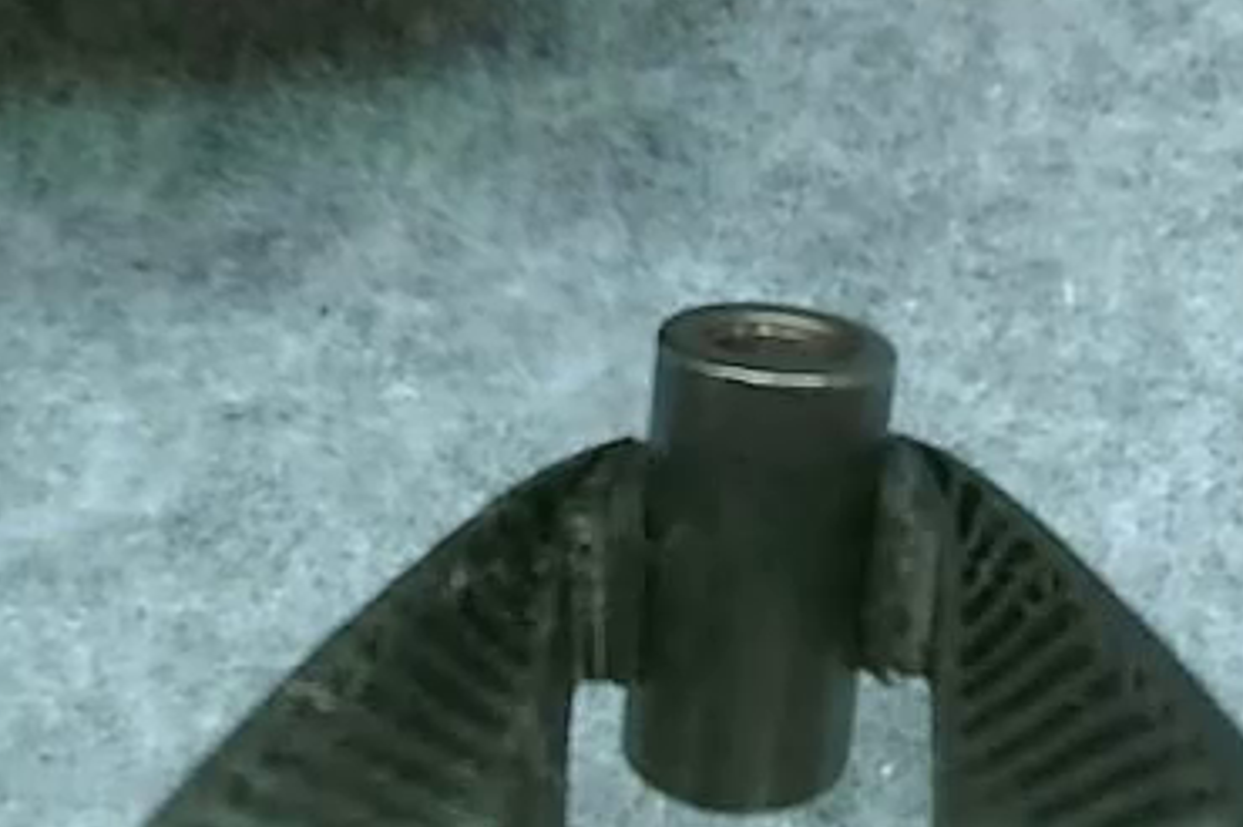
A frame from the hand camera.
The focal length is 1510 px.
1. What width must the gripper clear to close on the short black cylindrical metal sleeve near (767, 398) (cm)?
1.7
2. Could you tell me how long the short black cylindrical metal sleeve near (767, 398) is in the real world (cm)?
3.9
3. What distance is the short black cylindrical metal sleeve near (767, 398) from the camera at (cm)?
11.0
